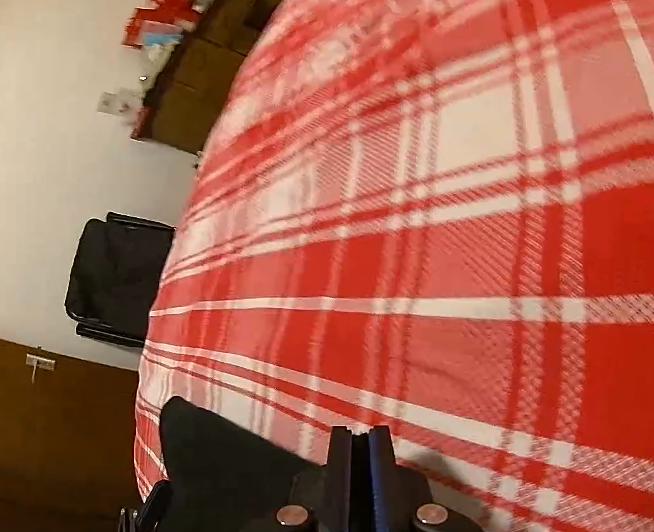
pixel (176, 171) distance from viewpoint	1.920 m
far object pixel (555, 522) vs pixel (379, 166)	pixel (379, 166)
pixel (603, 362) z-depth	0.086 m
pixel (31, 321) camera depth	1.484 m
pixel (465, 315) z distance from camera	0.133 m
pixel (508, 165) depth estimate	0.138 m
